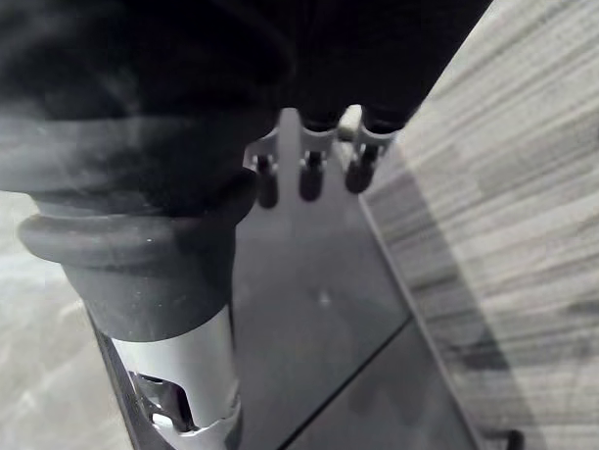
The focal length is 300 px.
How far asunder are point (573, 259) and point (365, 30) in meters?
0.593

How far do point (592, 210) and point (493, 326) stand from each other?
0.250 metres

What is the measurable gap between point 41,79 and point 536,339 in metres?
0.692

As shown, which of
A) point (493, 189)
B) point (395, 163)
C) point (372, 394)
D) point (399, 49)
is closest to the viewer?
point (399, 49)

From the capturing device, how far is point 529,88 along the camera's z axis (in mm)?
482

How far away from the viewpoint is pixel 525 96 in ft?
1.600

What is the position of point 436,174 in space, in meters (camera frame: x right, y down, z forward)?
(0.263, -0.098, 0.588)

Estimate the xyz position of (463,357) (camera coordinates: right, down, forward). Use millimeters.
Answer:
(330, 268, 604)

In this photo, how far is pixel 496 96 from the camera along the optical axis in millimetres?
511

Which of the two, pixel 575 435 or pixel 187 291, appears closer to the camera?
pixel 187 291

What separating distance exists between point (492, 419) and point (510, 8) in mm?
731

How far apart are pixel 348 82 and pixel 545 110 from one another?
55.7cm

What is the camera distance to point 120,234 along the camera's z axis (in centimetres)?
4.8

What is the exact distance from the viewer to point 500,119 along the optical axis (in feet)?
1.681

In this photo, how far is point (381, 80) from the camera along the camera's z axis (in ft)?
0.266

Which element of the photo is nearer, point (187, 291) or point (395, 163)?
point (187, 291)

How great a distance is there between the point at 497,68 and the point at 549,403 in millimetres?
580

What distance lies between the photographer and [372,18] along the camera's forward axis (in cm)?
6.3

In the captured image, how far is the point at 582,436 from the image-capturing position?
491 mm

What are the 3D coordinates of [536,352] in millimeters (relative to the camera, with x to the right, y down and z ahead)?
(413, 222, 524)

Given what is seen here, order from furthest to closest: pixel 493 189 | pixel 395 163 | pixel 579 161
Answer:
pixel 395 163 > pixel 493 189 > pixel 579 161

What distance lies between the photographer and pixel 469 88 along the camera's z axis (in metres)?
0.534
